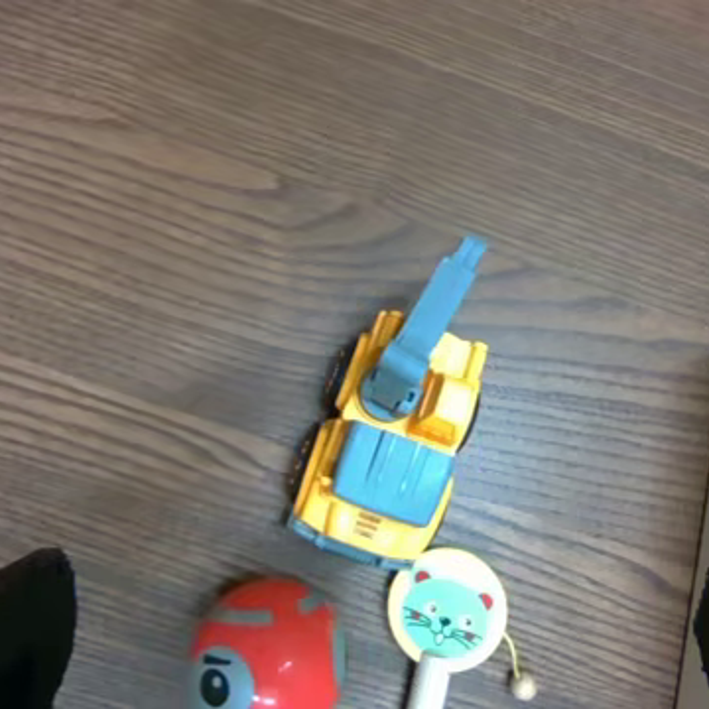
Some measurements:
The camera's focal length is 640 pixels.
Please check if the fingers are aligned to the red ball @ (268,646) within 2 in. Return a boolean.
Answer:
false
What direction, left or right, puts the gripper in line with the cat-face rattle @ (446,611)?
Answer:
right
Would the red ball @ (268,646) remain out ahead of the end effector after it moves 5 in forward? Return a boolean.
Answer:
false
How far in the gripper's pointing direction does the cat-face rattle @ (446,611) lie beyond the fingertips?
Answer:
0.12 m
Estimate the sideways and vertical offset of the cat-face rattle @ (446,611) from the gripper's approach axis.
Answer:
right 0.02 m, down 0.14 m
